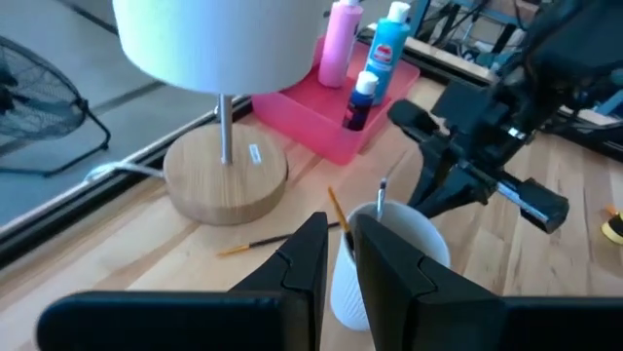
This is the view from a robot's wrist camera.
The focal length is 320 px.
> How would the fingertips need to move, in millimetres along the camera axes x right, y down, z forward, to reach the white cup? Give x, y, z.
66, 16, 156
